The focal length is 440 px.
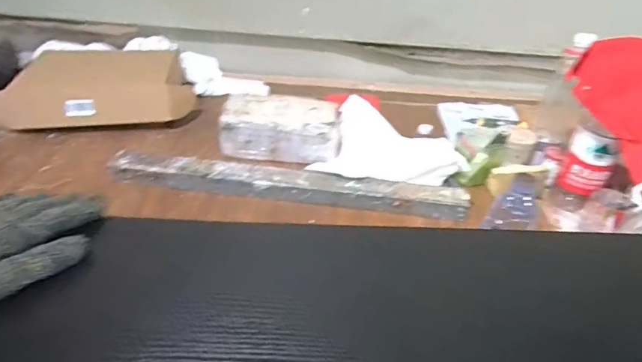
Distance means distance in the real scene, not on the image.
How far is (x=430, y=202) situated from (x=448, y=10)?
0.817m

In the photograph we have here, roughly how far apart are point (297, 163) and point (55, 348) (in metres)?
0.645

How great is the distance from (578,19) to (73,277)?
1.387 meters

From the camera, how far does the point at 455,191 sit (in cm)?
82.7

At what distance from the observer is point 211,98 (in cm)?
121.6

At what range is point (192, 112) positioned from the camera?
44.13 inches

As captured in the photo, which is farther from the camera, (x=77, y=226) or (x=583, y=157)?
(x=583, y=157)

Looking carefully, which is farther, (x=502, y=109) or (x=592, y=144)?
(x=502, y=109)

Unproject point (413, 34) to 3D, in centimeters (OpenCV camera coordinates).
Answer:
(29.8, -46.2, 142.5)

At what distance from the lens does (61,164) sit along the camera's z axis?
0.902 meters

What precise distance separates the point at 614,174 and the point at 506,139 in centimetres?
22.1

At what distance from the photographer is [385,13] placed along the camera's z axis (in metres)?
1.409

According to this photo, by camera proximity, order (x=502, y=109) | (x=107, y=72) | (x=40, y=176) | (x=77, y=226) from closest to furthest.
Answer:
(x=77, y=226) → (x=40, y=176) → (x=107, y=72) → (x=502, y=109)

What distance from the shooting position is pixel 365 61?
1483 mm

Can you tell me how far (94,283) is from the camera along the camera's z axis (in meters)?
0.387

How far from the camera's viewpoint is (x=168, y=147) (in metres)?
1.075

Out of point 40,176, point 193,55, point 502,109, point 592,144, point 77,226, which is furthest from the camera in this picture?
point 193,55

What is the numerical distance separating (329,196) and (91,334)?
48.0 cm

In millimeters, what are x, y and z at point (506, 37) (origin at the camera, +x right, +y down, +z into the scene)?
(562, -432, 1330)

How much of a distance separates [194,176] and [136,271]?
445mm

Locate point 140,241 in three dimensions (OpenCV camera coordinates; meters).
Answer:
(-0.163, 0.056, 0.411)

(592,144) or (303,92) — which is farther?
(303,92)

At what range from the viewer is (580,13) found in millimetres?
1237
